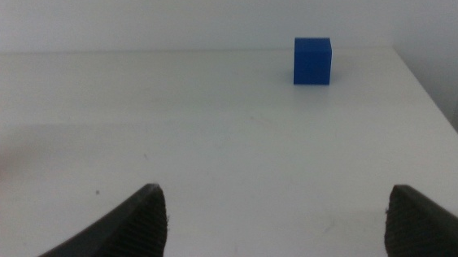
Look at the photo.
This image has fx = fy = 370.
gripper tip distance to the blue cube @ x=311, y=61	39.9 cm.
